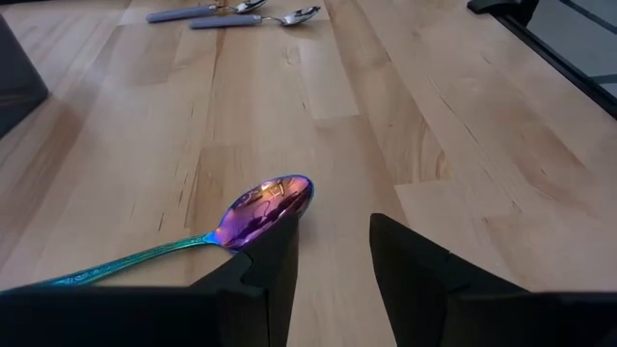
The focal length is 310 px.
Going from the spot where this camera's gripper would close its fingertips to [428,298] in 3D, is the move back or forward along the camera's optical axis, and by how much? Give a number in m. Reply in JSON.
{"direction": "back", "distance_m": 0.043}

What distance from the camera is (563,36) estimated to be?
73.33 inches

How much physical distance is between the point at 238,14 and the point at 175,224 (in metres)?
0.319

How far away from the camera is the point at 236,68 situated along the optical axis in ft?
1.051

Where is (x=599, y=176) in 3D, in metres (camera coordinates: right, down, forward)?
(0.199, 0.000, 0.214)

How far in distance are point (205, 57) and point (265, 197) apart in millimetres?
231

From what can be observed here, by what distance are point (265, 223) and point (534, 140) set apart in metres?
0.215

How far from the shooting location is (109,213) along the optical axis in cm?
20.7

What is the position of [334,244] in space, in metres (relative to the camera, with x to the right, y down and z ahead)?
(0.014, 0.040, 0.187)

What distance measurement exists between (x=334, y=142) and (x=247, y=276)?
19.0 centimetres

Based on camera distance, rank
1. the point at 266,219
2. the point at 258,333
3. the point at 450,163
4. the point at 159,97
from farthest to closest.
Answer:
the point at 159,97
the point at 450,163
the point at 266,219
the point at 258,333

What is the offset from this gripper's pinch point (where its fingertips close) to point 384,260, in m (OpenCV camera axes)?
(0.011, 0.005, -0.019)

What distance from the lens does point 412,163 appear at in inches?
8.96

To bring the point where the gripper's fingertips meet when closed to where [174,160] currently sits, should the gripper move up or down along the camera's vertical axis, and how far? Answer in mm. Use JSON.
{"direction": "up", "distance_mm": 32}

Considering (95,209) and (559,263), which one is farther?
(95,209)

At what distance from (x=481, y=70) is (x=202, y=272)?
303mm

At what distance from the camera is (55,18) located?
16.69 inches

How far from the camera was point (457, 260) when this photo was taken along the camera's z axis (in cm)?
7.1

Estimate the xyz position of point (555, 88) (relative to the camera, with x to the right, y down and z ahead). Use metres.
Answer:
(0.222, -0.080, 0.280)

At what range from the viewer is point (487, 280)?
62 millimetres

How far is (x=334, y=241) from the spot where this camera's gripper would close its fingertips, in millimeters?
82

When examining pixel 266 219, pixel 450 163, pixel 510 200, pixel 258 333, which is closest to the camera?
pixel 258 333

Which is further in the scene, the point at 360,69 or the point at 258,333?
the point at 360,69

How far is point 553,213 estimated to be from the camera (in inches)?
7.71

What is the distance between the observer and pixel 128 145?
0.252 m

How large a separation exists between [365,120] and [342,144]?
0.110 feet

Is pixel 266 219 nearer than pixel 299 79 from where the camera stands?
Yes
